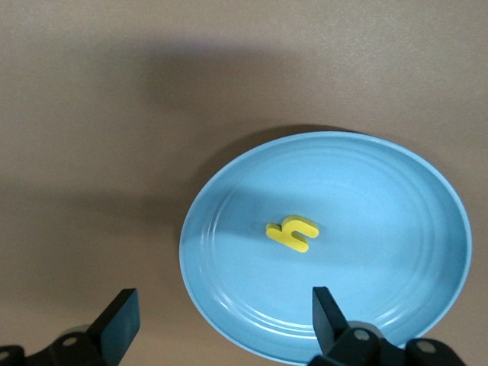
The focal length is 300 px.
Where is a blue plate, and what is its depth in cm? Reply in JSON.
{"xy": [390, 251], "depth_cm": 21.7}
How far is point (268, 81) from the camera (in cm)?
18.4
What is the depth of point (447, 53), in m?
0.169
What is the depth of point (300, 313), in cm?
24.7
